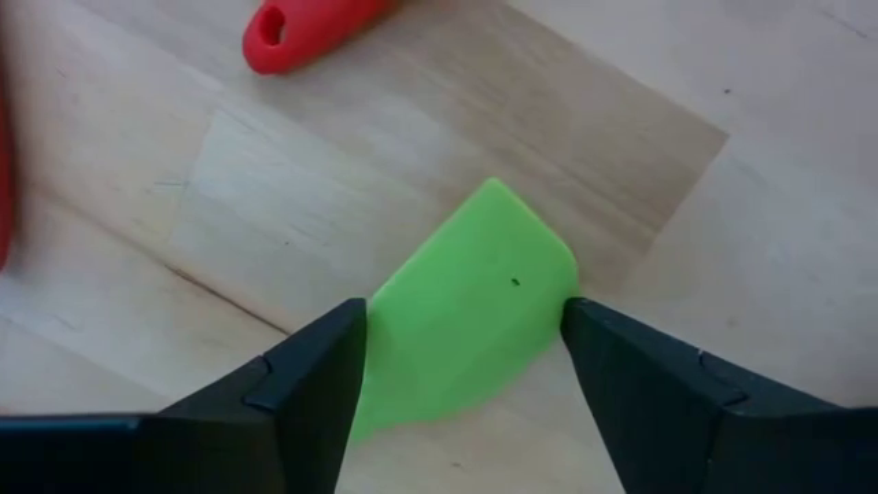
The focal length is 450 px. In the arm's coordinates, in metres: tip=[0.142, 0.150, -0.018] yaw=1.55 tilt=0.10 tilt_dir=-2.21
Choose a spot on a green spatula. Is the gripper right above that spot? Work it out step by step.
Green spatula: at (464, 309)
Spot straight below the gripper: (479, 319)
Gap right in the picture ≈ -0.004 m
Gap up in the picture ≈ 0.006 m
Picture right, in the arm's axes = (cos(yaw), sin(yaw)) = (cos(1.55), sin(1.55)) = (0.021, 1.000)
Picture up, in the arm's axes = (-sin(yaw), cos(yaw)) = (-1.000, 0.021)
Move = gap right × picture right + gap up × picture up = -0.004 × (0.021, 1.000) + 0.006 × (-1.000, 0.021) = (-0.006, -0.004) m
New position = tip + move = (0.142, 0.150) + (-0.006, -0.004) = (0.136, 0.146) m
Length of the move = √((-0.006)² + (-0.004)²) = 0.007 m
Lined up (within 0.02 m)? 0.007 < 0.02, so yes
